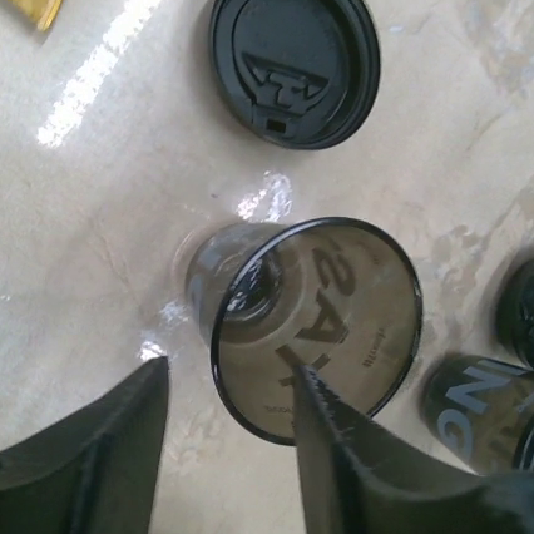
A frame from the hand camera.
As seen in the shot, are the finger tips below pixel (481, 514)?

No.

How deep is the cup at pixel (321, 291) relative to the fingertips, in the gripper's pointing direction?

8.2 cm.

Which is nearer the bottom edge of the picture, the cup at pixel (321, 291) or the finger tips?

The finger tips.

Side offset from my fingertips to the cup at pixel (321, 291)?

Right 4.2 cm.

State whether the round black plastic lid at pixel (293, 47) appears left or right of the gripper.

Right.

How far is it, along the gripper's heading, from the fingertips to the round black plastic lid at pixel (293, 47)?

16.9 cm.

